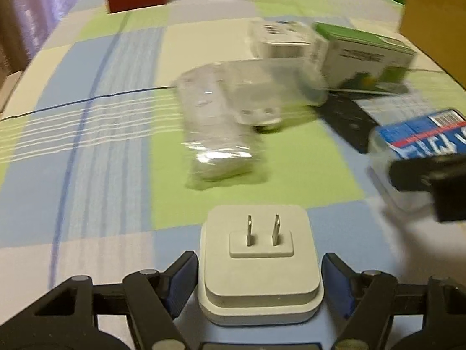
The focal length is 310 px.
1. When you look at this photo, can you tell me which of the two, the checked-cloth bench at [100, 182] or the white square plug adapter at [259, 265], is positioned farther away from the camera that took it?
The checked-cloth bench
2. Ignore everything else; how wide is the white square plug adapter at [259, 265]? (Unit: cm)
~5.5cm
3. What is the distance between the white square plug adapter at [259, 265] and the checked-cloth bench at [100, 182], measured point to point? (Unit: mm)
~148mm
